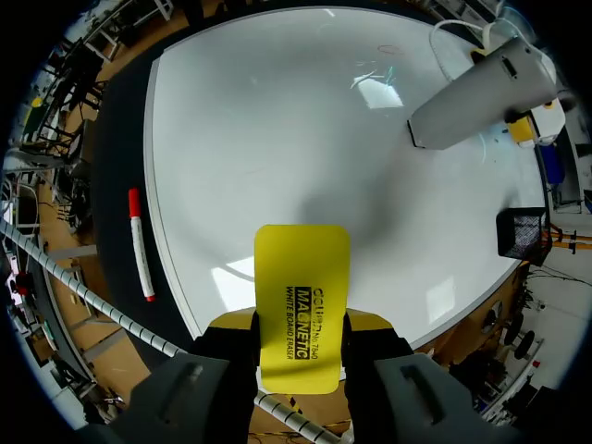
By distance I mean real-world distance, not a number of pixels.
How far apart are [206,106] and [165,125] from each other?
0.063m

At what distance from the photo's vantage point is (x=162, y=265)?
188 millimetres

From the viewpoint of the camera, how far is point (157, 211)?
7.21 inches

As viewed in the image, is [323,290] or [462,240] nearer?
[323,290]

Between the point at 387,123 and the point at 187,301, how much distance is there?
0.310 meters

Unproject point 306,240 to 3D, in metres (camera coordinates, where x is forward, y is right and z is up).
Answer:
(0.092, 0.003, -0.007)

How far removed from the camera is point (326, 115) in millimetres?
187

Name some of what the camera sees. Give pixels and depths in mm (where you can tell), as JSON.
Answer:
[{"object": "eraser", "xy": [302, 305], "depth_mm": 91}, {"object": "marker", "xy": [141, 245], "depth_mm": 181}, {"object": "probe", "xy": [481, 92]}]

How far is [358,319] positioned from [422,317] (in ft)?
0.598

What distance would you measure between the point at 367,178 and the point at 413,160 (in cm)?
6.6

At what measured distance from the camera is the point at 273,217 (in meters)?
0.187

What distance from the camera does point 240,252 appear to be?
0.187m

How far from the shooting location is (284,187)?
0.187 m

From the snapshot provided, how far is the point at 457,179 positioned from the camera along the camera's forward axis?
0.192 metres

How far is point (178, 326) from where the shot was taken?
189 mm

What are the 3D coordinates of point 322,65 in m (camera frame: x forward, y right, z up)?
(0.185, 0.027, 0.206)
